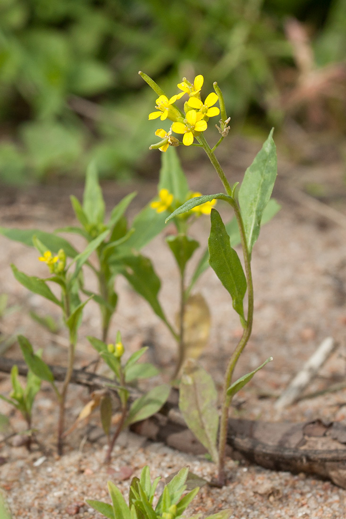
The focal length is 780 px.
Query: From this photo, how wide is the brown stem at (63, 397), in millimetres? Leave out the unit.
Result: 2
Query: Compared to 11mm, is the small seedling at (123, 393) wider? Return a boolean.
Result: true
Query: Looking at the picture, what's the actual width of the green leaf at (258, 190), in millimetres? Leave out the unit.
Result: 10
Query: What is the real-world size of the green leaf at (258, 190) at its longest, in millimetres? Leave out the unit.
Result: 43
Query: what is distance of the green flower stalk at (220, 252) to the camera
Measure in millimetres. Leave out the unit.
Result: 254
Query: Which would measure longer end to end, the brown stem at (63, 397) or the green stem at (249, 309)?
Result: green stem
